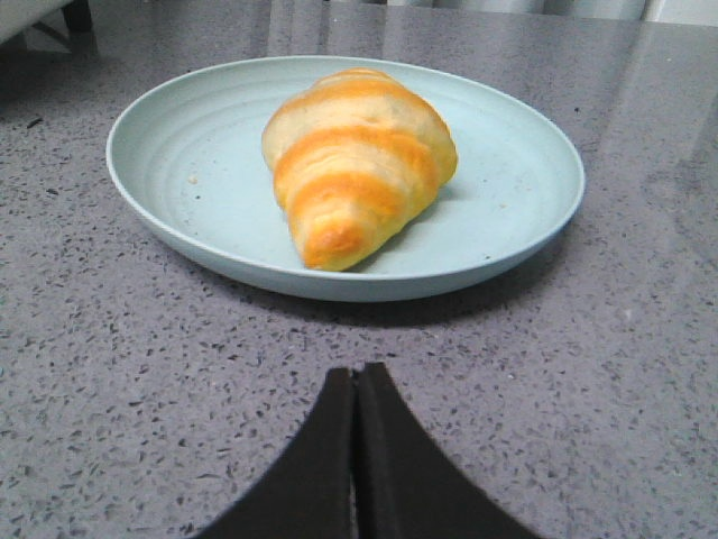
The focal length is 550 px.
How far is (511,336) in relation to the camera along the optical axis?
191 millimetres

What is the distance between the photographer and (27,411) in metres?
0.15

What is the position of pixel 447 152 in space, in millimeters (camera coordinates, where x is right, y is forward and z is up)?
(35, 233, 45)

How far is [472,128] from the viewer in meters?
0.30

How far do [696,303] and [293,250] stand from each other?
0.516 feet

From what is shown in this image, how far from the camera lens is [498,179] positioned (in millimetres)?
268

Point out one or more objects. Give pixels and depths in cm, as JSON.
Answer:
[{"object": "pale blue-green plate", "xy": [168, 168], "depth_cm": 25.1}, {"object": "table", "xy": [629, 370], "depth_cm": 18.4}]

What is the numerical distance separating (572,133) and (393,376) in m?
0.23

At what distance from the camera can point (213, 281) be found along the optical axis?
0.665ft

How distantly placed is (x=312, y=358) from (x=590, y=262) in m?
0.13

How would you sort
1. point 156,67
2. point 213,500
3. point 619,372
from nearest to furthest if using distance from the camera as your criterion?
point 213,500, point 619,372, point 156,67

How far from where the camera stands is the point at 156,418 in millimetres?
156

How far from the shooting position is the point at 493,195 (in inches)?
10.12

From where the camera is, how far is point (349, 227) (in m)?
0.20

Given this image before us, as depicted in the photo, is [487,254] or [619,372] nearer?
[619,372]

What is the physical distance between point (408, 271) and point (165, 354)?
3.64 inches

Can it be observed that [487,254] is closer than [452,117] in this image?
Yes

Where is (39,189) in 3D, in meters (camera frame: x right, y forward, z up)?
(-0.142, 0.243, 0.030)
